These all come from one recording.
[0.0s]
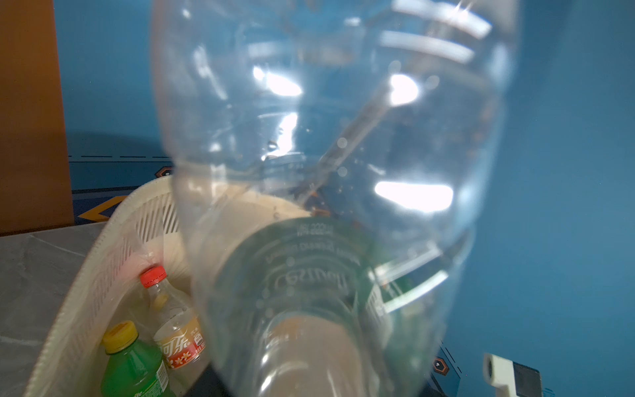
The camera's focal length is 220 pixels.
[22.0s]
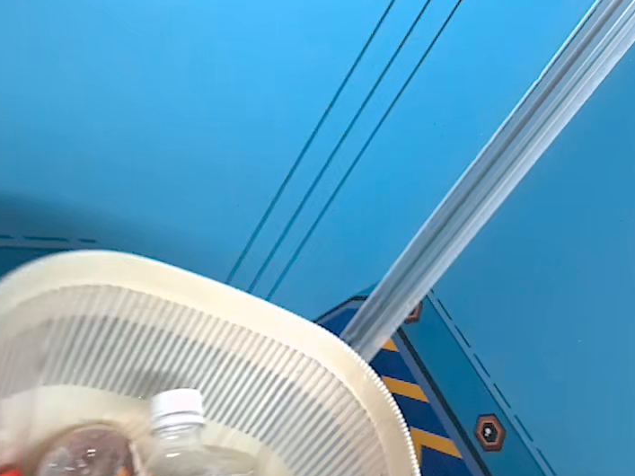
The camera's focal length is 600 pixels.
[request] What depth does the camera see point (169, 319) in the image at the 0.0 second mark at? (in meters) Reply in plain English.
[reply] Along the camera's viewing axis, point (169, 319) in the image at the 0.0 second mark is 0.313 m out.
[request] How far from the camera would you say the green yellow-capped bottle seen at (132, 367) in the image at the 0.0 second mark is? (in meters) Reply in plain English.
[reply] By my estimate, the green yellow-capped bottle seen at (132, 367) in the image at the 0.0 second mark is 0.263 m from the camera.
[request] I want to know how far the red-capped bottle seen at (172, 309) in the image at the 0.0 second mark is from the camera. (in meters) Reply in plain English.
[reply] The camera's distance to the red-capped bottle seen at (172, 309) in the image at the 0.0 second mark comes out to 0.320 m.
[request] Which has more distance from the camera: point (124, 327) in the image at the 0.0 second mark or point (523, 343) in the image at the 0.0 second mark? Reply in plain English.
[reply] Looking at point (523, 343) in the image at the 0.0 second mark and point (124, 327) in the image at the 0.0 second mark, the one further back is point (523, 343) in the image at the 0.0 second mark.
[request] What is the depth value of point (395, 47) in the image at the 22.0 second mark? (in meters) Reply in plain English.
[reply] Point (395, 47) in the image at the 22.0 second mark appears at a camera distance of 0.557 m.
